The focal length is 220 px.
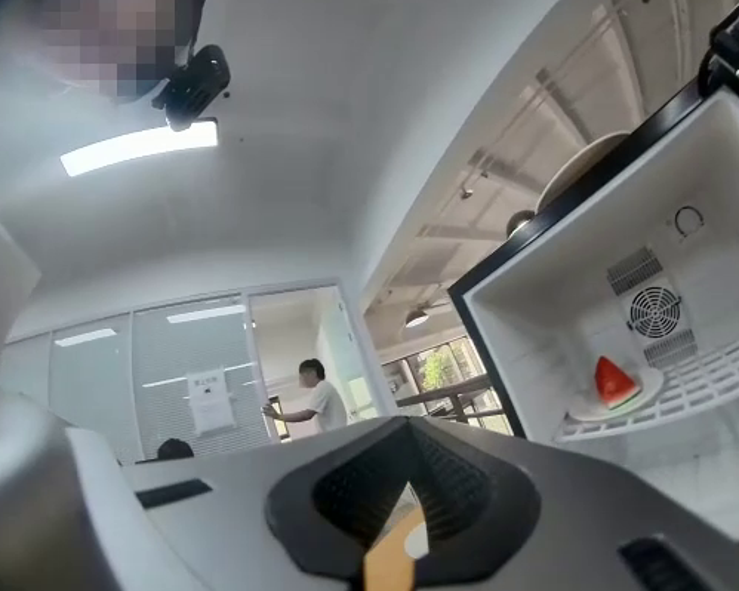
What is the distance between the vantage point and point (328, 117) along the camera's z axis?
198.6 cm

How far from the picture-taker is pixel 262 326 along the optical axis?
2400 mm

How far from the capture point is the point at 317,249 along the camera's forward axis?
2.515 metres

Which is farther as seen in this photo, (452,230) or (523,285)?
(452,230)

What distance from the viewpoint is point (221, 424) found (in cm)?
145.0

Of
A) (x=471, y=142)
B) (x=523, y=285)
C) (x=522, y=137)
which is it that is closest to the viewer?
(x=523, y=285)

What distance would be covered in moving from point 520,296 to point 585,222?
0.532ft

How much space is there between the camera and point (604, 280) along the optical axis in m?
0.244

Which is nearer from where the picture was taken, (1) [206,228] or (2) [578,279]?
(2) [578,279]

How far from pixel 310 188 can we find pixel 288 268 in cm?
113.6

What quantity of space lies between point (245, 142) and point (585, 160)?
2.665m

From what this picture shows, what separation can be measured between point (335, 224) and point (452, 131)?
1.934 m

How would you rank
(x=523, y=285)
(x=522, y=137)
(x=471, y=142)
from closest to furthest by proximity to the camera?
(x=523, y=285)
(x=471, y=142)
(x=522, y=137)

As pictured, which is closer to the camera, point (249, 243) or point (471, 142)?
point (471, 142)

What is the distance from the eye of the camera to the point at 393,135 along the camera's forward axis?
1510 mm

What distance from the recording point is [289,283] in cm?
221.7

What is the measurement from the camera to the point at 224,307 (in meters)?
1.934

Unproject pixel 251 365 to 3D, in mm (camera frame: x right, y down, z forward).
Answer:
(-1004, 563, 1768)

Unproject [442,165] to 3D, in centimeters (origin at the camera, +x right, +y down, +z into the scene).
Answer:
(39.3, -75.8, 115.1)

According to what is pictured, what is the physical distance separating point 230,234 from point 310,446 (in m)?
2.751

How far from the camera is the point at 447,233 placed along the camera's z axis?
12.948 ft

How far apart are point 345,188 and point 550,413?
2630 mm

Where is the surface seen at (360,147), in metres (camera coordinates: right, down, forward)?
(-0.124, -1.426, 1.985)
